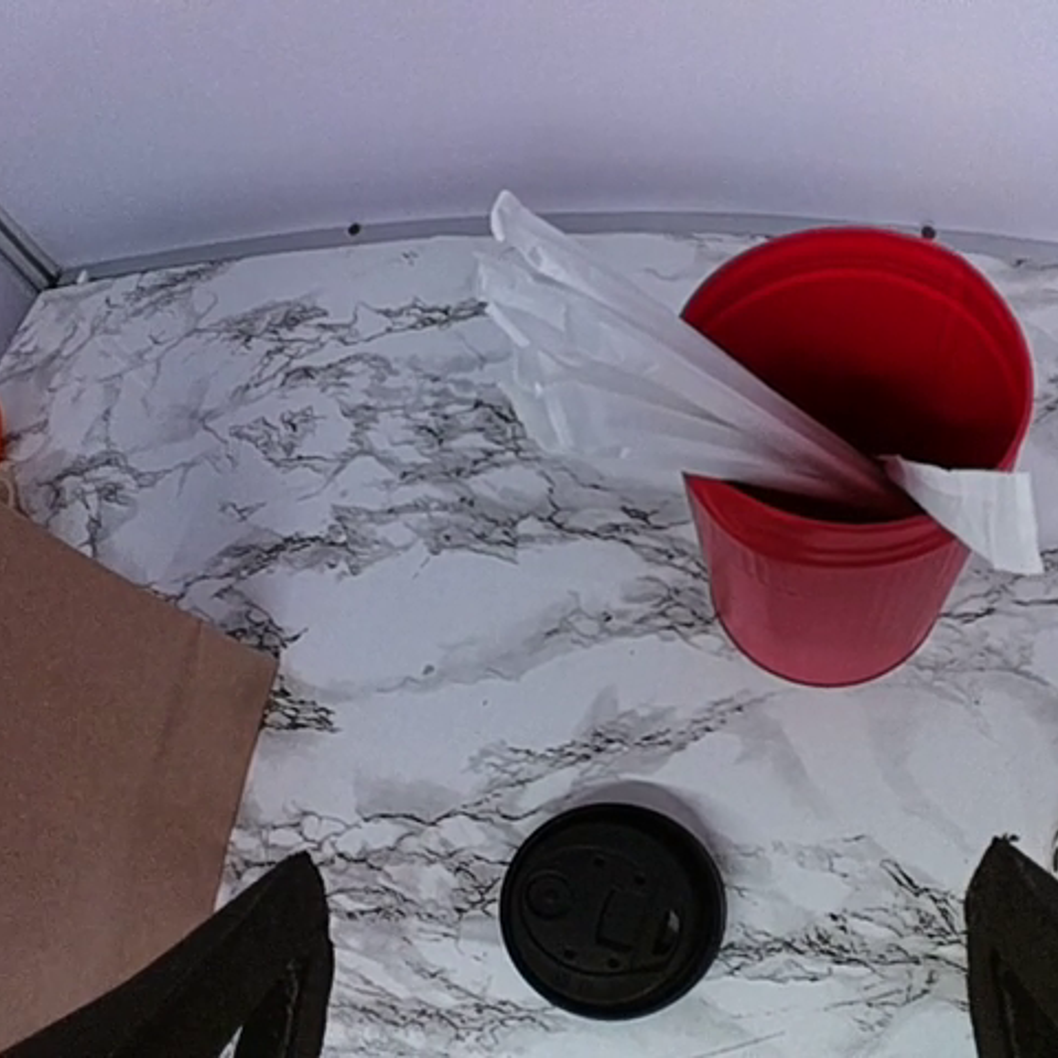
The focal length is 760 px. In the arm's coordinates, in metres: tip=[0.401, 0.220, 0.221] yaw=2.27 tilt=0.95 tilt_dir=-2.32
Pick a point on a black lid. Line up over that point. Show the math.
Black lid: at (611, 893)
Going straight down, the gripper lands at: (728, 894)
Error right in the image ≈ -0.043 m
Error up in the image ≈ 0.001 m
Image right, in the arm's axes = (cos(yaw), sin(yaw)) = (cos(2.27), sin(2.27)) = (-0.644, 0.765)
Image up, in the arm's axes = (-sin(yaw), cos(yaw)) = (-0.765, -0.644)
Move = error right × image right + error up × image up = -0.043 × (-0.644, 0.765) + 0.001 × (-0.765, -0.644) = (0.027, -0.034) m
Goal = tip + move = (0.401, 0.220) + (0.027, -0.034) = (0.428, 0.186) m
Distance to move = √(0.027² + (-0.034)²) = 0.043 m
Lined up before the move (within 0.02 m)? 0.043 ≥ 0.02, so no
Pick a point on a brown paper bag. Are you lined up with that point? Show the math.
Brown paper bag: at (109, 715)
Going straight down, the gripper lands at: (728, 894)
Error right in the image ≈ -0.237 m
Error up in the image ≈ 0.051 m
Image right, in the arm's axes = (cos(yaw), sin(yaw)) = (cos(2.27), sin(2.27)) = (-0.644, 0.765)
Image up, in the arm's axes = (-sin(yaw), cos(yaw)) = (-0.765, -0.644)
Move = error right × image right + error up × image up = -0.237 × (-0.644, 0.765) + 0.051 × (-0.765, -0.644) = (0.114, -0.214) m
Goal = tip + move = (0.401, 0.220) + (0.114, -0.214) = (0.515, 0.006) m
Distance to move = √(0.114² + (-0.214)²) = 0.242 m
Lined up (within 0.02 m)? 0.242 ≥ 0.02, so no
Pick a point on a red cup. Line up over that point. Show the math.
Red cup: at (867, 325)
Going straight down, the gripper lands at: (728, 894)
Error right in the image ≈ 0.062 m
Error up in the image ≈ 0.172 m
Image right, in the arm's axes = (cos(yaw), sin(yaw)) = (cos(2.27), sin(2.27)) = (-0.644, 0.765)
Image up, in the arm's axes = (-sin(yaw), cos(yaw)) = (-0.765, -0.644)
Move = error right × image right + error up × image up = 0.062 × (-0.644, 0.765) + 0.172 × (-0.765, -0.644) = (-0.172, -0.063) m
Goal = tip + move = (0.401, 0.220) + (-0.172, -0.063) = (0.229, 0.157) m
Distance to move = √((-0.172)² + (-0.063)²) = 0.183 m
Lined up before the move (within 0.02 m)? 0.183 ≥ 0.02, so no
